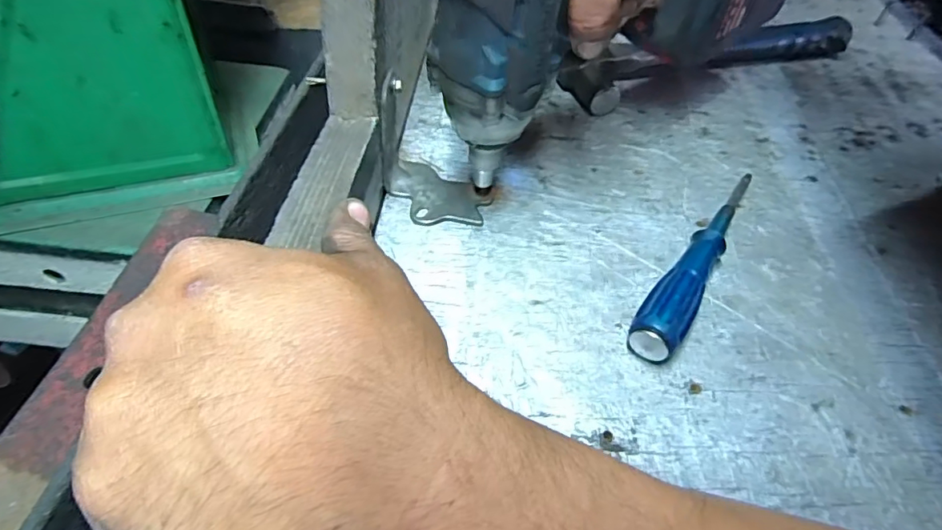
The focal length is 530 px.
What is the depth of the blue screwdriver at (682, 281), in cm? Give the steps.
Edges: (745, 174), (650, 363)
True span across the line of sight ≈ 13.6 cm
Apparent span = √((745 - 650)² + (363 - 174)²) = 212 px
Distance = focal length · true span / apparent span = 530 · 13.6 / 212 = 34.0 cm
